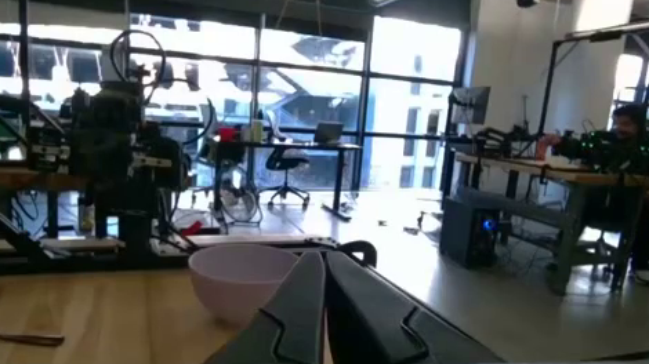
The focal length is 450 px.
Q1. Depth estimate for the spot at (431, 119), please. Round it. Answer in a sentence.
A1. The spot at (431, 119) sits 17 feet from the camera.

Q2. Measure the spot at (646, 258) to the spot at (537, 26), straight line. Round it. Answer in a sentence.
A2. The vector from the spot at (646, 258) to the spot at (537, 26) has a length of 9 feet.

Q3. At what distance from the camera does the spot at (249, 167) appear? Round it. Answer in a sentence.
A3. The z-distance from the camera to the spot at (249, 167) is 15 feet.

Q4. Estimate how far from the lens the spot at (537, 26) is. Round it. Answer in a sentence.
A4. From the lens, the spot at (537, 26) is about 17 feet away.

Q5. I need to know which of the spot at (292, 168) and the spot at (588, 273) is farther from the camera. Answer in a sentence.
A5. From the camera's viewpoint, the farther of the spot at (292, 168) and the spot at (588, 273) is the spot at (292, 168).

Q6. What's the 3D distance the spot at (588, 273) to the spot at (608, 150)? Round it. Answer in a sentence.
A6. The Euclidean distance from the spot at (588, 273) to the spot at (608, 150) measures 3 feet.

